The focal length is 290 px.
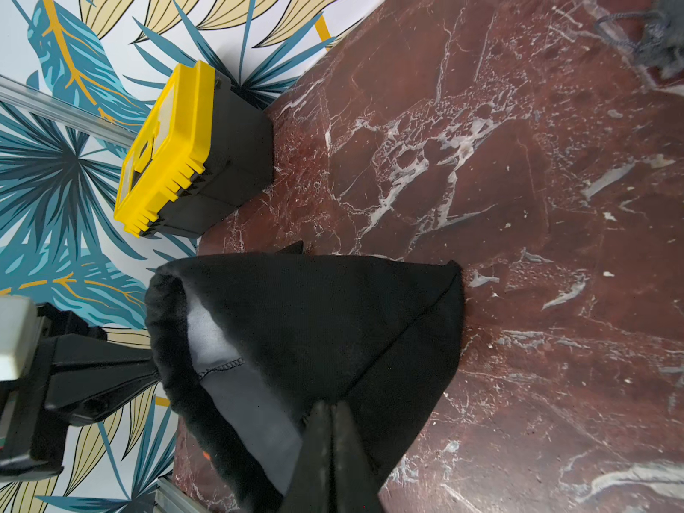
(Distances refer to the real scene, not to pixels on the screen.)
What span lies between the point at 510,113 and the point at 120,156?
0.825 meters

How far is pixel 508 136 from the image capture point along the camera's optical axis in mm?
278

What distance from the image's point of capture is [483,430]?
0.252 metres

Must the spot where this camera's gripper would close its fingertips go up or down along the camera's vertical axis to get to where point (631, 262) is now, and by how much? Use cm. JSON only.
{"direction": "up", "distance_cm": 4.6}

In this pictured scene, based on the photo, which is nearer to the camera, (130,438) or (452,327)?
(452,327)

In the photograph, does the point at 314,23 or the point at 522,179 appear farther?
the point at 314,23

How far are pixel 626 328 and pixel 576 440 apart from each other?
82 mm

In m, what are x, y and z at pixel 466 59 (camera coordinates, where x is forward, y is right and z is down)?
(0.319, 0.136, -0.201)

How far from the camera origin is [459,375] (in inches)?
10.68

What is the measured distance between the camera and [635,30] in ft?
0.760

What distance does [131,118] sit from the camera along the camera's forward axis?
64.7 centimetres

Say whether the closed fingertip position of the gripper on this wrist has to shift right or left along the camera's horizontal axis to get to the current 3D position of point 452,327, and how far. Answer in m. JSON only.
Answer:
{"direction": "right", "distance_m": 0.096}

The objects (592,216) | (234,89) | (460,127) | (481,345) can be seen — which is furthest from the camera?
(234,89)

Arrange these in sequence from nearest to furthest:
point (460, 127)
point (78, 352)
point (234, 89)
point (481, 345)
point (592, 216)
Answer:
point (78, 352), point (592, 216), point (481, 345), point (460, 127), point (234, 89)

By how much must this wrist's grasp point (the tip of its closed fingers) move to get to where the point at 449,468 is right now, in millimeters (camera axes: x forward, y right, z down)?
(168, 99, 127)

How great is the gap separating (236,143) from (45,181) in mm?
459

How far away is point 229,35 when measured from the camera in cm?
48.8

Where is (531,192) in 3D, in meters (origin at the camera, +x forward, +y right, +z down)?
(0.258, 0.165, -0.052)

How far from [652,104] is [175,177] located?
1.785ft

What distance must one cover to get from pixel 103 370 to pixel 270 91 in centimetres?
56.7

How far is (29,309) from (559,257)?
356 millimetres

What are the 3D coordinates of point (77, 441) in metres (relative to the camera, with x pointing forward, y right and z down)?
(0.542, -0.518, 0.338)

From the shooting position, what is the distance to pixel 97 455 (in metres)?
0.563

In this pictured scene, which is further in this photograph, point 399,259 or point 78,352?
point 399,259

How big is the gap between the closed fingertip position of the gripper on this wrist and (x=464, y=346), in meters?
0.213

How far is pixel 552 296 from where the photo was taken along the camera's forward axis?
0.777 ft

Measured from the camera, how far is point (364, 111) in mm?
407
